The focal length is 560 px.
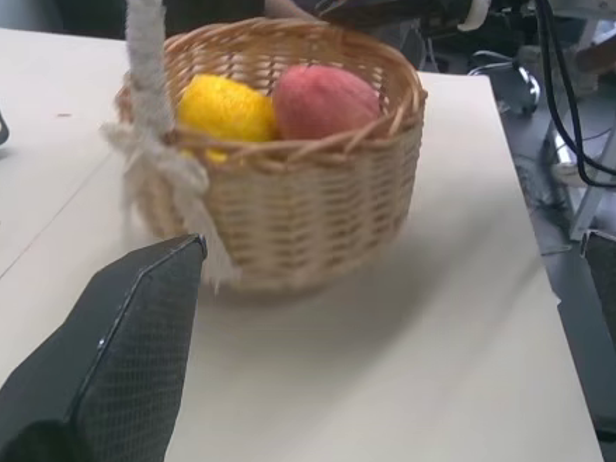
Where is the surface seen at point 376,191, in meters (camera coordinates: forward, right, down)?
(0.310, 0.039, -0.022)

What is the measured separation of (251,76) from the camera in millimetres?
438

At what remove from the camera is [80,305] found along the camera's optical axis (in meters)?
0.072

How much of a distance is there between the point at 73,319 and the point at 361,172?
234mm

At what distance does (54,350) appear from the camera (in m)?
0.065

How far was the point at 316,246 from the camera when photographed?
0.309m

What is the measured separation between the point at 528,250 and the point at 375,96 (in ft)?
0.565

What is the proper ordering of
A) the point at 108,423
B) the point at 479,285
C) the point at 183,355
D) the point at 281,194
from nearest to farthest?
the point at 108,423
the point at 183,355
the point at 281,194
the point at 479,285

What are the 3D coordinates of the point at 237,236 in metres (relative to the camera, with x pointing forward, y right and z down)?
(0.298, -0.037, 0.003)

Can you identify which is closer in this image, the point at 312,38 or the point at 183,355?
the point at 183,355

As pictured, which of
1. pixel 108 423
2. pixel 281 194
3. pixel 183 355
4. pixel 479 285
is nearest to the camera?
pixel 108 423

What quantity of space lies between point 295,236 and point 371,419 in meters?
0.107

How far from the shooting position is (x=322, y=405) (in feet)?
1.013

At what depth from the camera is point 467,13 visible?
1.120 ft

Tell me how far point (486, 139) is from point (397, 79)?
0.239m

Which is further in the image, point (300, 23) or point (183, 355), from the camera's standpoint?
point (300, 23)

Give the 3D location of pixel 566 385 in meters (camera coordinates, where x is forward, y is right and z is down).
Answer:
(0.324, 0.153, 0.092)

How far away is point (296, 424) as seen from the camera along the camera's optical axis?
29.9cm

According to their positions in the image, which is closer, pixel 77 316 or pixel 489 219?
pixel 77 316

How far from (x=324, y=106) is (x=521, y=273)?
190mm

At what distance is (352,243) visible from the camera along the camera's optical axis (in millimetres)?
320

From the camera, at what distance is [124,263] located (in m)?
0.082

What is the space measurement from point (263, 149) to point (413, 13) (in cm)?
16.5
